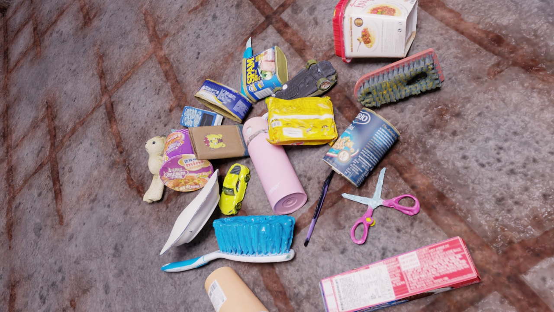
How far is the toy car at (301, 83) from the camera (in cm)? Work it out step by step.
Edges: (270, 96), (336, 72)
True span across the line of sight ≈ 14.0 cm
Apparent span = √((336 − 270)² + (96 − 72)²) = 70 px
Focal length ≈ 400 px
Depth = focal length × true span ÷ apparent span = 400 × 14.0 ÷ 70 = 80.0 cm
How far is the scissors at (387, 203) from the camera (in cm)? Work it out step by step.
Edges: (351, 238), (418, 200)
True span across the line of sight ≈ 12.3 cm
Apparent span = √((418 − 351)² + (238 − 200)²) = 77 px
Depth = focal length × true span ÷ apparent span = 400 × 12.3 ÷ 77 = 63.9 cm
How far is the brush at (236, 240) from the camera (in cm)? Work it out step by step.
Edges: (162, 266), (295, 253)
True span across the line of sight ≈ 24.3 cm
Apparent span = √((295 − 162)² + (266 − 253)²) = 134 px
Depth = focal length × true span ÷ apparent span = 400 × 24.3 ÷ 134 = 72.5 cm
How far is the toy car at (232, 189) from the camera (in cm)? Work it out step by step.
Edges: (241, 164), (225, 214)
True span across the line of sight ≈ 10.5 cm
Apparent span = √((241 − 225)² + (214 − 164)²) = 52 px
Depth = focal length × true span ÷ apparent span = 400 × 10.5 ÷ 52 = 80.8 cm
